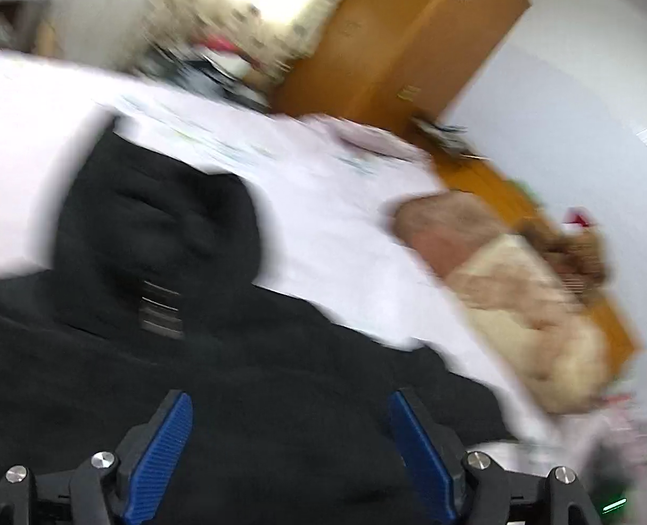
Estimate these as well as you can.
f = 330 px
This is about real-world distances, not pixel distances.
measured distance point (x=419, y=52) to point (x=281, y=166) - 38.7 in
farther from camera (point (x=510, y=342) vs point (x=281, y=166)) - Point (x=281, y=166)
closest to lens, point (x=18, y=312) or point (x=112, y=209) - Point (x=18, y=312)
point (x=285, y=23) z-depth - 58.5 in
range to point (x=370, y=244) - 28.8 in
